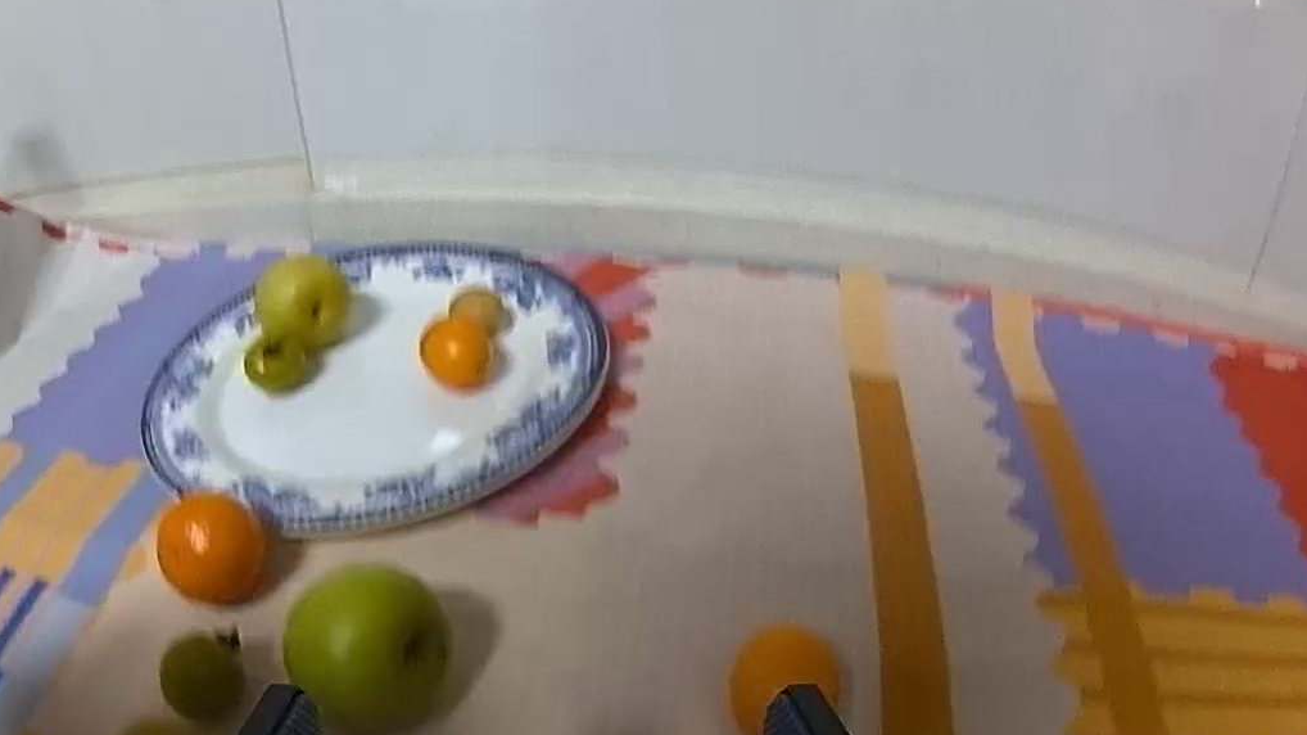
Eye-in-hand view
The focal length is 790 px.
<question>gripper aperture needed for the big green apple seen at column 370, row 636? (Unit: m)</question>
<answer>About 0.048 m.</answer>
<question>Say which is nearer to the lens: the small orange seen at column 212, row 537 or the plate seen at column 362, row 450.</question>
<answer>The small orange is closer.</answer>
